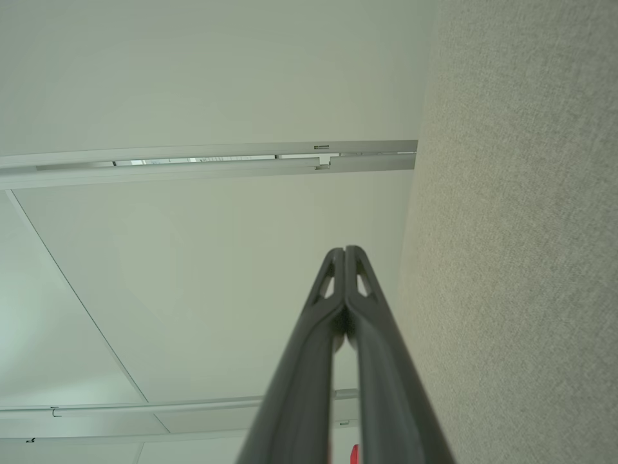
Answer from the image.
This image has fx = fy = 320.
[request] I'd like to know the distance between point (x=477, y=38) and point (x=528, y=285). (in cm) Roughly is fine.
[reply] roughly 19 cm
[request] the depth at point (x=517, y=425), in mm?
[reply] 201 mm.
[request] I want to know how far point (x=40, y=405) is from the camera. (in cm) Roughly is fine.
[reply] That's 120 cm.
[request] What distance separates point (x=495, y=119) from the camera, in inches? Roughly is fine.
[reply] I'd say 8 in.
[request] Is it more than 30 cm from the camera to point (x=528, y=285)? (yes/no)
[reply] No
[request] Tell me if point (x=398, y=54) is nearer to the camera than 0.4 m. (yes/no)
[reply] No
